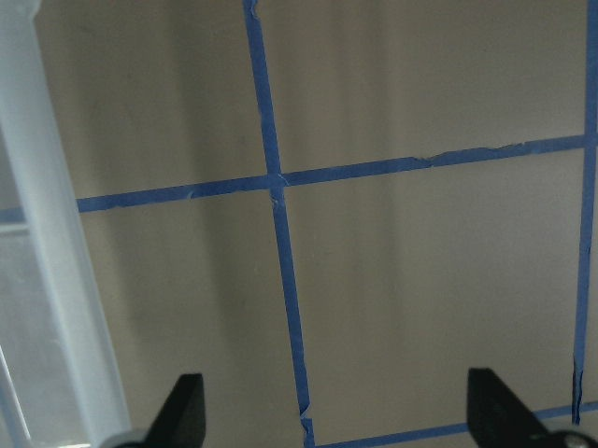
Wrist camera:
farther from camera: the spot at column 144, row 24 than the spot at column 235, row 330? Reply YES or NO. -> NO
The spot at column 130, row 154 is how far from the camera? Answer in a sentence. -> I'd say 30.0 centimeters.
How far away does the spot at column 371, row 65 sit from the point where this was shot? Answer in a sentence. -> I'd estimate 29.7 centimeters.
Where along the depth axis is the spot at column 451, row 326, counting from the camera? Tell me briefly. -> Close to 35.2 centimeters.
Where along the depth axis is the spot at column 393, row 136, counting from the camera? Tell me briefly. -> Close to 31.0 centimeters.
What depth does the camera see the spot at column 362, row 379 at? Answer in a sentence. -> It's about 35.9 centimeters away.
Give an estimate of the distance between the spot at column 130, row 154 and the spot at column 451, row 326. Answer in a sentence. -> It comes to 27.8 centimeters.
